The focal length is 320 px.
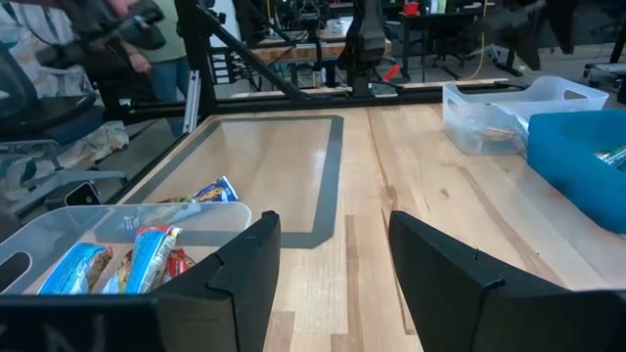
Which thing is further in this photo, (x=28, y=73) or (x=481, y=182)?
(x=28, y=73)

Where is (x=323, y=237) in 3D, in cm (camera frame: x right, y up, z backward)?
(1.3, -6.8, -35.0)

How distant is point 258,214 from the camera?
0.40 m

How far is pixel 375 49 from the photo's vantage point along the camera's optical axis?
66.4 cm

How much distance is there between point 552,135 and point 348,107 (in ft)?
1.41

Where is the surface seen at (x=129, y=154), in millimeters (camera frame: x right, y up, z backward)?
(-1592, 176, -2769)

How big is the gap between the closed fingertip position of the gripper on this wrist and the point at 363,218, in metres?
0.27

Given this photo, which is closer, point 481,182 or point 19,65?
point 481,182

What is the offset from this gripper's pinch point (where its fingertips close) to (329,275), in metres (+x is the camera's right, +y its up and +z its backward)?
(0.006, -0.076, -0.192)

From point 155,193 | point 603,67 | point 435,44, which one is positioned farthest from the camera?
point 435,44

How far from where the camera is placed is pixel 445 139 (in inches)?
21.49

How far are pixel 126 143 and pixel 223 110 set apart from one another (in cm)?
269.5

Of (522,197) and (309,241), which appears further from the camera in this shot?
(522,197)

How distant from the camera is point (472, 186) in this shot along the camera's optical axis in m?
0.41

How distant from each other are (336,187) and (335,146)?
137 mm

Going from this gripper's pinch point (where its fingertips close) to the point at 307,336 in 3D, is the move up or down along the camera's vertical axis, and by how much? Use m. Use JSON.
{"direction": "down", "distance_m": 0.108}

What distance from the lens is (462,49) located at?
480.3 centimetres

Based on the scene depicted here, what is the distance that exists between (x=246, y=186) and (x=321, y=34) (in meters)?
1.44

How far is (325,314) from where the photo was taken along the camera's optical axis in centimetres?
26.4

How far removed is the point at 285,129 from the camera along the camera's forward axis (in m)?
0.65

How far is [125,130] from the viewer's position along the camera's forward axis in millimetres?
3058

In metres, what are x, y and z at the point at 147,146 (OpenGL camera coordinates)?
(-1.528, 0.269, -2.946)

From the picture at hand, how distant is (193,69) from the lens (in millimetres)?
718

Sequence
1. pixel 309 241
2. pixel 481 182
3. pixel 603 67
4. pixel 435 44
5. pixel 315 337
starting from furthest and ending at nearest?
pixel 435 44
pixel 603 67
pixel 481 182
pixel 309 241
pixel 315 337

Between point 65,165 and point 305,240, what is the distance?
8.347ft

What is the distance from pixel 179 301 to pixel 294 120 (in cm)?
66.4

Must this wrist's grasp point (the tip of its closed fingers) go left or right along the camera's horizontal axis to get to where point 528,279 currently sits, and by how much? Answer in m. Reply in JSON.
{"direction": "right", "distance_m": 0.032}
